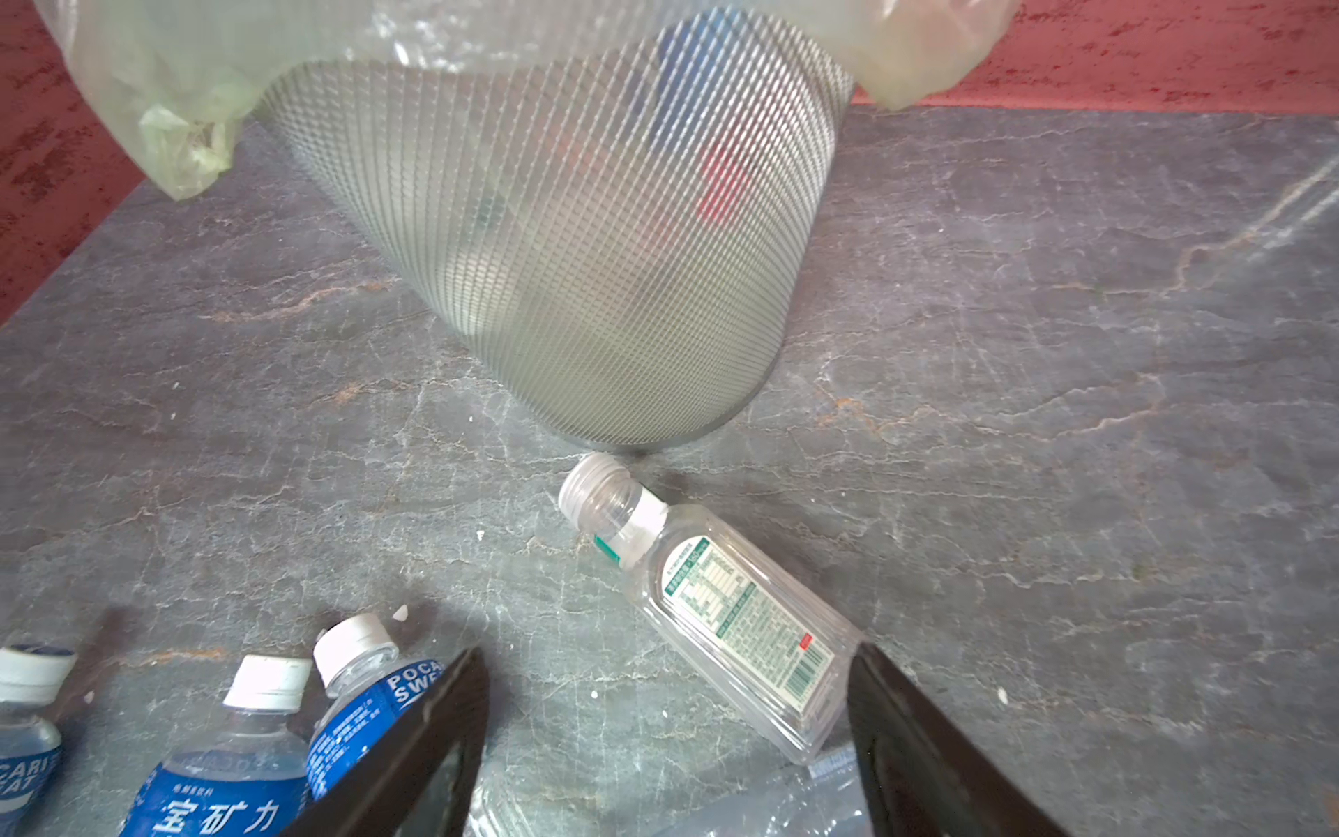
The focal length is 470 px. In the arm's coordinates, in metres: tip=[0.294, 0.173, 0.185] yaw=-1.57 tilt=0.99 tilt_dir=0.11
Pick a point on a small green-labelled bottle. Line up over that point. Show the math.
Small green-labelled bottle: at (731, 616)
Where the gripper would land: (709, 683)
Error right in the image ≈ 0.014 m
Error up in the image ≈ 0.024 m
Image right, in the arm's axes = (cos(yaw), sin(yaw)) = (cos(-1.57), sin(-1.57)) = (0.001, -1.000)
Image up, in the arm's axes = (-sin(yaw), cos(yaw)) = (1.000, 0.001)
Move = error right × image right + error up × image up = 0.014 × (0.001, -1.000) + 0.024 × (1.000, 0.001) = (0.024, -0.014) m
New position = tip + move = (0.294, 0.173) + (0.024, -0.014) = (0.318, 0.159) m
Distance to move = √(0.024² + (-0.014)²) = 0.028 m
Lined up already (within 0.02 m)? 0.028 ≥ 0.02, so no
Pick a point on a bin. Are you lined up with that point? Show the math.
Bin: at (616, 253)
Where the gripper would land: (709, 683)
Error right in the image ≈ -0.013 m
Error up in the image ≈ 0.114 m
Image right, in the arm's axes = (cos(yaw), sin(yaw)) = (cos(-1.57), sin(-1.57)) = (0.001, -1.000)
Image up, in the arm's axes = (-sin(yaw), cos(yaw)) = (1.000, 0.001)
Move = error right × image right + error up × image up = -0.013 × (0.001, -1.000) + 0.114 × (1.000, 0.001) = (0.114, 0.013) m
New position = tip + move = (0.294, 0.173) + (0.114, 0.013) = (0.408, 0.186) m
Distance to move = √(0.114² + 0.013²) = 0.115 m
Lined up (within 0.02 m)? 0.115 ≥ 0.02, so no
